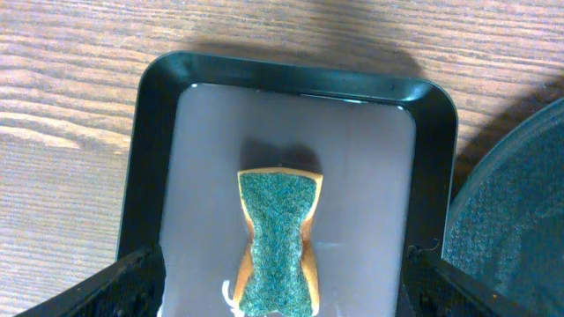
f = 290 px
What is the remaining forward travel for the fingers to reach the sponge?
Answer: ~0.048m
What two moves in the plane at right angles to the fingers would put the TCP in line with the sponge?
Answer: 0.004m to the left, 0.071m down
